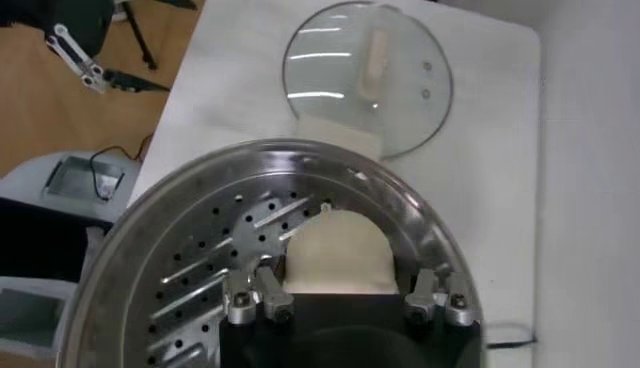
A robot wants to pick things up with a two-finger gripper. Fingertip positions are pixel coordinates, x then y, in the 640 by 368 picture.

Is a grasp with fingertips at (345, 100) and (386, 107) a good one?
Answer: No

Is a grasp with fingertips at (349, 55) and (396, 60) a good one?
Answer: Yes

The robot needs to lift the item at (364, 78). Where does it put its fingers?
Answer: [[356, 65], [389, 72]]

